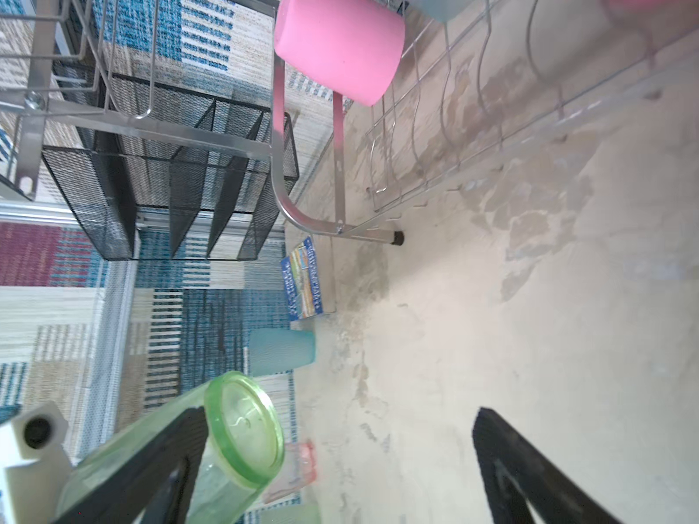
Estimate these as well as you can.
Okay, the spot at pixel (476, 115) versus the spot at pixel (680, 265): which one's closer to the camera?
spot at pixel (680, 265)

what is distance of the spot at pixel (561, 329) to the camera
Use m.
0.198

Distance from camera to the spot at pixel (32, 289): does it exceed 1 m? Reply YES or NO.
NO

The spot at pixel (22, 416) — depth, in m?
0.198

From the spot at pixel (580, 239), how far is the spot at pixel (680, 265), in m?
0.045

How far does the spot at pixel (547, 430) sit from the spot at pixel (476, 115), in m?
0.234

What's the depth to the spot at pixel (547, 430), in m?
0.204

